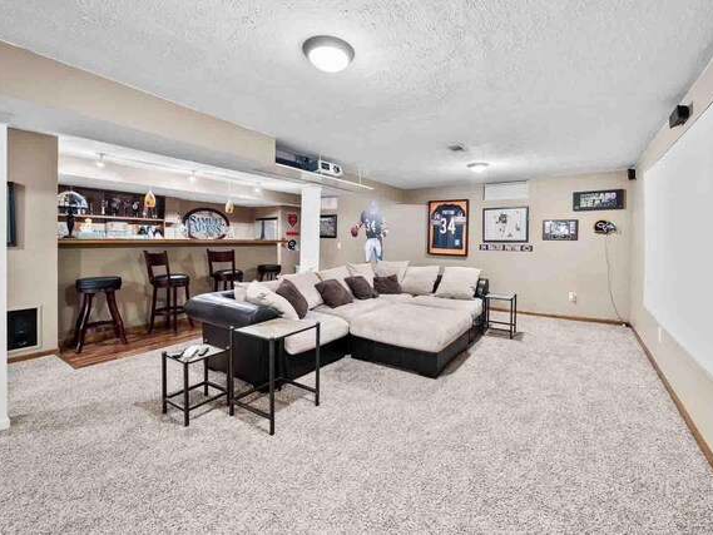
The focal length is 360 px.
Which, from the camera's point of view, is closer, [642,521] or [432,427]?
[642,521]

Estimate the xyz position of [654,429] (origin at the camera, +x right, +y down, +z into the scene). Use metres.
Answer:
(1.99, 1.08, 2.39)

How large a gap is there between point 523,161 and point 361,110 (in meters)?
2.82

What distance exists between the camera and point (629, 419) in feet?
8.28

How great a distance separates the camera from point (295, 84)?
2.64m

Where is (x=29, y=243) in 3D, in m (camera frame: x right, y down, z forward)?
(-3.24, -0.24, 3.52)

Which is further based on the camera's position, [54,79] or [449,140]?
[449,140]

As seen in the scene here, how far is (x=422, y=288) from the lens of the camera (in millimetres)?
5432

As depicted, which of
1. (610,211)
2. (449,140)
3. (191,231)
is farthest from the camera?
(191,231)

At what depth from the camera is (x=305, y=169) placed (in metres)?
4.62

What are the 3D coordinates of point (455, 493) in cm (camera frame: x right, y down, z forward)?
(49, 111, 175)

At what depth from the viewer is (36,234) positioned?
11.7 feet

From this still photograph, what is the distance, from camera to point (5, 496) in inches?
66.4

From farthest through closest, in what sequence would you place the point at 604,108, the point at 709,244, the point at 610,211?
the point at 610,211 → the point at 604,108 → the point at 709,244

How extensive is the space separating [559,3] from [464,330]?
2.88 m

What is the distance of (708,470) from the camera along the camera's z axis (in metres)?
1.94

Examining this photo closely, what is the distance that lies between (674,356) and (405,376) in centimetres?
216

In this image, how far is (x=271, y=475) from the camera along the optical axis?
187 cm

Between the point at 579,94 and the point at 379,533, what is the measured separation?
321cm

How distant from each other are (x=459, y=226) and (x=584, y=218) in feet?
6.62

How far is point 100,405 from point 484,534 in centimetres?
265

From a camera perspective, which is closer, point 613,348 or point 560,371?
point 560,371

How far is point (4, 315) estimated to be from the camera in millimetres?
2320
